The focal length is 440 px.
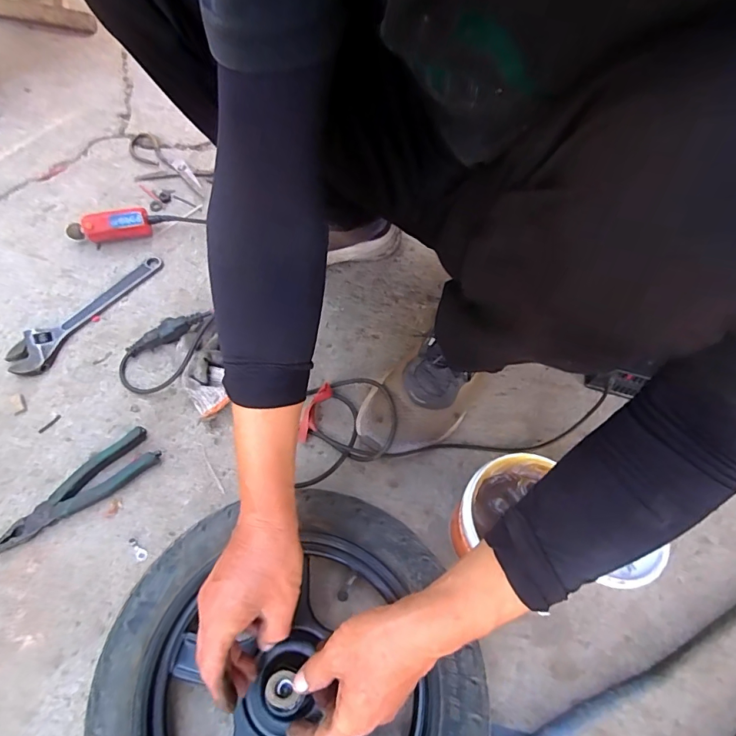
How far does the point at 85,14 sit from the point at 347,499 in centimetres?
116.5

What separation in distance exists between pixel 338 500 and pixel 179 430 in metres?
0.23

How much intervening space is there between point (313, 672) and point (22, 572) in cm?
35.2

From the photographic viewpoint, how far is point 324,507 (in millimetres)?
452

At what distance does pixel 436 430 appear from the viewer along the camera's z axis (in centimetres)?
52.4

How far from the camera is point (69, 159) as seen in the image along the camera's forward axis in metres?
0.76

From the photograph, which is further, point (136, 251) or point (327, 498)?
point (136, 251)

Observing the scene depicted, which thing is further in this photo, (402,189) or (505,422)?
(505,422)

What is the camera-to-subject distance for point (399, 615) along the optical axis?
30.5cm

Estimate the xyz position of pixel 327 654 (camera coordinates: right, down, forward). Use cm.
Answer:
(-3.1, 21.7, 31.8)

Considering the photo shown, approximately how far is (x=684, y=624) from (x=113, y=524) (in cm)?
63.6

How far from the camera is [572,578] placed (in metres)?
0.28

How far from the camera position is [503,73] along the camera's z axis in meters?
0.26

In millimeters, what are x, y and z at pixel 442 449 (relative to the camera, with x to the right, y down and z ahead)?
(92, 105, 548)

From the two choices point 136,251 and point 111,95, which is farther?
point 111,95

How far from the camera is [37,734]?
38.8cm

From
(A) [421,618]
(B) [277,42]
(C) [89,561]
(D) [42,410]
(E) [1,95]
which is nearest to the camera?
(B) [277,42]

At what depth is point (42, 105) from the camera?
80.9 centimetres

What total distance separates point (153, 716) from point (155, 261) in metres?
0.57

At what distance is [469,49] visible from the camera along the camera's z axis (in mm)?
253

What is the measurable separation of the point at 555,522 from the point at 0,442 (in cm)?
61.3

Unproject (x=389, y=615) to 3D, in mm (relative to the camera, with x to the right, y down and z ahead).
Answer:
(15, 182, 311)

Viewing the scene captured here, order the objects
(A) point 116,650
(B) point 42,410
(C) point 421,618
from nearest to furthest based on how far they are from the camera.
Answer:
(C) point 421,618
(A) point 116,650
(B) point 42,410
